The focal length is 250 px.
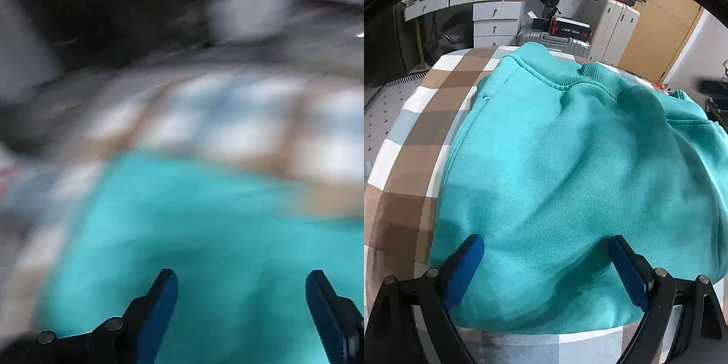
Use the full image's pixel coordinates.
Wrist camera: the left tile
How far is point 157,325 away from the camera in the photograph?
8.4 cm

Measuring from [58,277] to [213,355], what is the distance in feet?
0.613

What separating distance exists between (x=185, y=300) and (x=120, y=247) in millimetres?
87

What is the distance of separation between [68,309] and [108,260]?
0.069 meters

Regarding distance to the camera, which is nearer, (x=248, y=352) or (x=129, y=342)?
(x=129, y=342)

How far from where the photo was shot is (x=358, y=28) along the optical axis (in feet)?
2.099

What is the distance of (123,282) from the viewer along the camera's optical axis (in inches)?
8.34

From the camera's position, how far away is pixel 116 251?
9.28 inches

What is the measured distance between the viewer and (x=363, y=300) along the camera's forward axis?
13.2 cm

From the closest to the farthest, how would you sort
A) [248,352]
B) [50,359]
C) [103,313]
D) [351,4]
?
1. [50,359]
2. [248,352]
3. [103,313]
4. [351,4]

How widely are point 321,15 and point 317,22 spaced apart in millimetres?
38

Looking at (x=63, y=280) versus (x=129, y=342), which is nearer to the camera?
(x=129, y=342)

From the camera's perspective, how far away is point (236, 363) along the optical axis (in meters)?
0.141

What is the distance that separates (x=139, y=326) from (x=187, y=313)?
119 mm

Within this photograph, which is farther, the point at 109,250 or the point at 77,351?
the point at 109,250

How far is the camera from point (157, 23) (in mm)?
1444

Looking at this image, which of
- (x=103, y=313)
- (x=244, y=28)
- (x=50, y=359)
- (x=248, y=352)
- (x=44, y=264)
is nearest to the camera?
(x=50, y=359)

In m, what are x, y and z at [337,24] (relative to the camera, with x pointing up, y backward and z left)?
(0.626, -0.683, -0.531)

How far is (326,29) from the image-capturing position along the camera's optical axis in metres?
0.724

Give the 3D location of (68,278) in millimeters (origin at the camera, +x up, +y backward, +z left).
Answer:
(-96, -235, 126)

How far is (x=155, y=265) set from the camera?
0.697 ft

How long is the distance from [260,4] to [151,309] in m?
1.313

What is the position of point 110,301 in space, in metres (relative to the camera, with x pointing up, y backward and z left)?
(-0.104, -0.204, 0.070)
